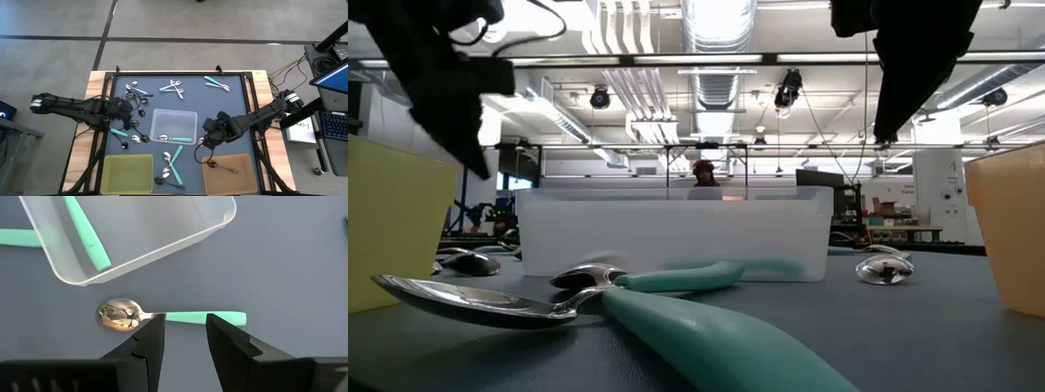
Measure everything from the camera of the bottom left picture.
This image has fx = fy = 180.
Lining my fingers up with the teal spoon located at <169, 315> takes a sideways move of 0.015 metres to the left.
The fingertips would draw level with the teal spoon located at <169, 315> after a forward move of 0.106 metres.
